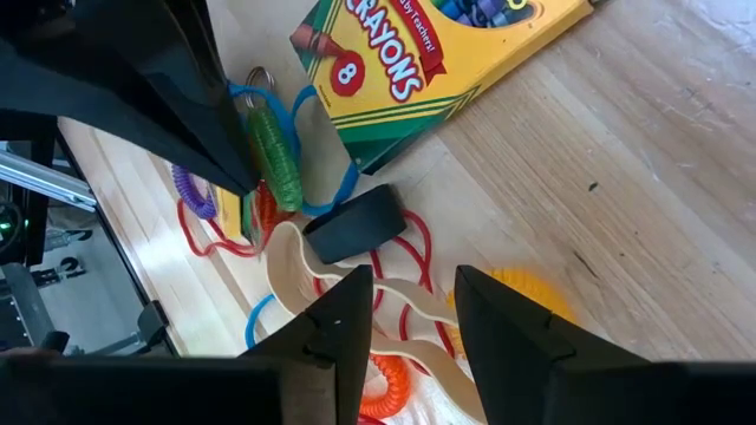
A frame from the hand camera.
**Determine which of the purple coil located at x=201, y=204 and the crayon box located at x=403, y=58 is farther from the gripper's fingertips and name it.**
The purple coil.

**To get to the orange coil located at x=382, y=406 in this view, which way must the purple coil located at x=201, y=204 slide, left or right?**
Right.

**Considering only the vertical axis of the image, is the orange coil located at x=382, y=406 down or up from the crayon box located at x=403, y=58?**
Down.

